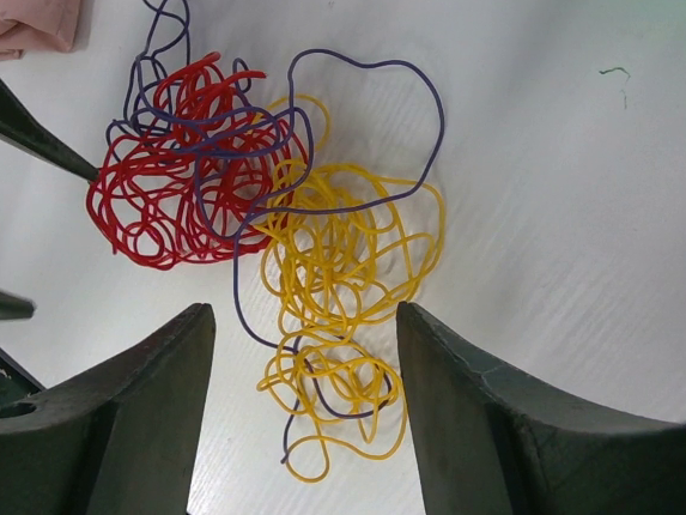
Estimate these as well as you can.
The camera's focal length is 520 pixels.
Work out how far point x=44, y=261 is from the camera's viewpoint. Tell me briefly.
About 30.9 centimeters.
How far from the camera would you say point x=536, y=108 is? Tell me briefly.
Depth: 22.1 centimeters.
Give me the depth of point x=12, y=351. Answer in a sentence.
Point x=12, y=351 sits about 32.7 centimeters away.
